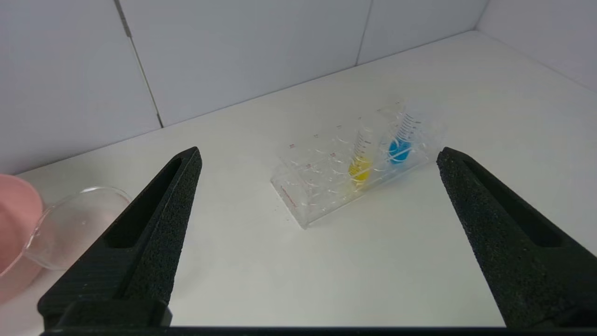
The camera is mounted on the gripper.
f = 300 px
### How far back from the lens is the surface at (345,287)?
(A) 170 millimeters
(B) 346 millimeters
(B) 346 millimeters

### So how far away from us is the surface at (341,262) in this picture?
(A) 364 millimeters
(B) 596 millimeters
(A) 364 millimeters

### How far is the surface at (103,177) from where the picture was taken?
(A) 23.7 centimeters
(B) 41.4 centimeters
(B) 41.4 centimeters

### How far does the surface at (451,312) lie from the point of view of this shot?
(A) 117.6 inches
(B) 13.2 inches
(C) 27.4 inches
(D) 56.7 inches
(B) 13.2 inches

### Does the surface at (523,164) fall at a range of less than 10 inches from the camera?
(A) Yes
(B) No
(B) No

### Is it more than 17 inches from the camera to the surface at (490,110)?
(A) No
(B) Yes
(B) Yes

